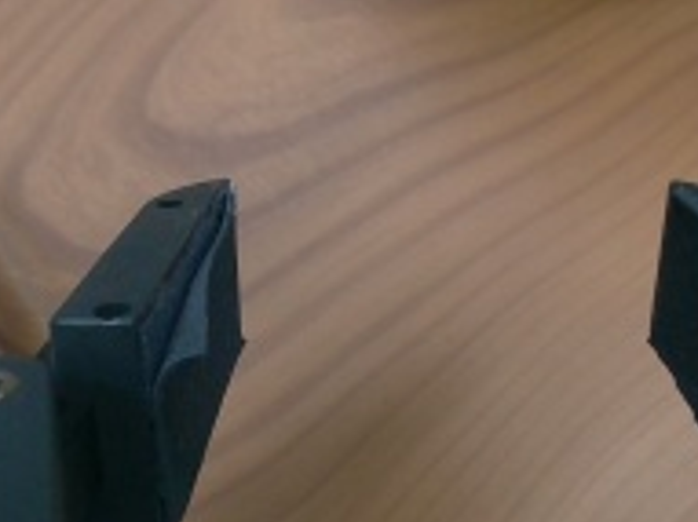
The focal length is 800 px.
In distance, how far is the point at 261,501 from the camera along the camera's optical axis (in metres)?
0.150

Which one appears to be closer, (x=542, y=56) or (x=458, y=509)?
(x=458, y=509)

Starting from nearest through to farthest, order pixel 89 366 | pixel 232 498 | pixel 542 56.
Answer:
pixel 89 366, pixel 232 498, pixel 542 56

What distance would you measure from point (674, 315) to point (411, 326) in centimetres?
6.9

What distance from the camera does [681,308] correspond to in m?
0.094

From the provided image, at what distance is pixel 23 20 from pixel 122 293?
4.92 inches

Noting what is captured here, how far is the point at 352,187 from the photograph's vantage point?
6.54 inches

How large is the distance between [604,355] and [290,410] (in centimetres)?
6.3

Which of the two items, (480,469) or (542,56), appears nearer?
(480,469)

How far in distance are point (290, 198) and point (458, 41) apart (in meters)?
0.053

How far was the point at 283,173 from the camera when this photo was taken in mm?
167

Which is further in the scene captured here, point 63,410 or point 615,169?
point 615,169

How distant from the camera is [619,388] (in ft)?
0.515

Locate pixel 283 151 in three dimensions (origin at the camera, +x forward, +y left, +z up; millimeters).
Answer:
(168, 14, 23)

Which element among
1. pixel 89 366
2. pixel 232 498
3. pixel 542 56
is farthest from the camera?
pixel 542 56

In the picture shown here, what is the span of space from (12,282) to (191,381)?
9.2 cm

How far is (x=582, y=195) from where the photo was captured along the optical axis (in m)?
0.167

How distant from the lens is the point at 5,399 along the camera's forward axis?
6.8cm

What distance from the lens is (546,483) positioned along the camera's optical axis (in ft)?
0.499

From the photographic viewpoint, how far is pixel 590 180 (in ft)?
0.552

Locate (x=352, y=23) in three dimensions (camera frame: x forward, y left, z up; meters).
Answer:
(0.176, -0.001, 0.054)

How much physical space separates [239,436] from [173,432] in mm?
76

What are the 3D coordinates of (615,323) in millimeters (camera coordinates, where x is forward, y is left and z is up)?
(160, -54, -12)
